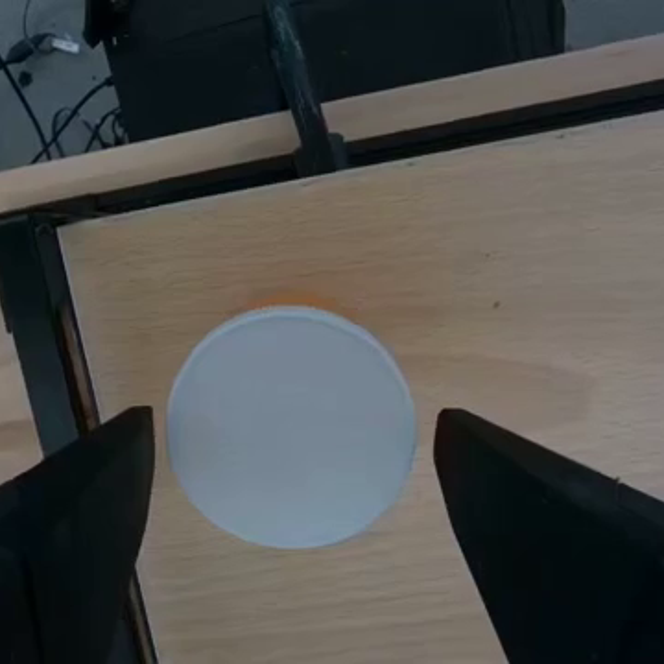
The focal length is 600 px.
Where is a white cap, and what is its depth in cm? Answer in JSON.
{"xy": [292, 399], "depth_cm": 9.7}
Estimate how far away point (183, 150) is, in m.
0.302
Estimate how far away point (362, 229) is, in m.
0.162
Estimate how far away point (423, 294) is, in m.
0.164
